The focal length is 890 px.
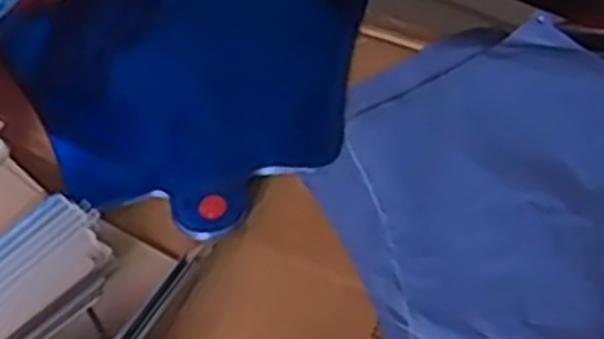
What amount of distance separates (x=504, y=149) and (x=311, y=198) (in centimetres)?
12.5

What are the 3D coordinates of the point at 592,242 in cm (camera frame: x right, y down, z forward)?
(17.3, 4.4, 51.9)

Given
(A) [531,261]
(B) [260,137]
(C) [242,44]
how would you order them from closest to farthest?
(A) [531,261] → (B) [260,137] → (C) [242,44]

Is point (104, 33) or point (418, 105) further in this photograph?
point (104, 33)

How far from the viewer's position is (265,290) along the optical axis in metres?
0.512

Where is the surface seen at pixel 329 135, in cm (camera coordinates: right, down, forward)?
(1.8, -2.1, 55.8)

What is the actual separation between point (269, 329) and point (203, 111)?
0.160 meters

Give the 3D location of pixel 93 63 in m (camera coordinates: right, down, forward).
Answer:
(-0.142, -0.073, 0.624)

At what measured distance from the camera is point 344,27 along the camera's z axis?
2.043ft

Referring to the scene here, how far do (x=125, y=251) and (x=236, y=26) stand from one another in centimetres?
18.9

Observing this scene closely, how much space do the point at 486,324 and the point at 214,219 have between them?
167mm

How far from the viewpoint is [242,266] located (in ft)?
1.702

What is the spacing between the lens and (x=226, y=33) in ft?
2.057

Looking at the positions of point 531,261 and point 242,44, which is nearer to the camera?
point 531,261

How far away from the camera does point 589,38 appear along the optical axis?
79.3 cm

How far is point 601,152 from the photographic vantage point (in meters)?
0.547

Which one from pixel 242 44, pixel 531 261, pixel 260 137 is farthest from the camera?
pixel 242 44

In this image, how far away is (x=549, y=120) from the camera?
562mm

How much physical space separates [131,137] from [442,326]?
0.232m

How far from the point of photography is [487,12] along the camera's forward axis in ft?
3.976

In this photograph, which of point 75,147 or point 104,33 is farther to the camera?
point 104,33

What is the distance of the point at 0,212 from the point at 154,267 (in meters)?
0.099

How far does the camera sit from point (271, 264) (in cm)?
51.9
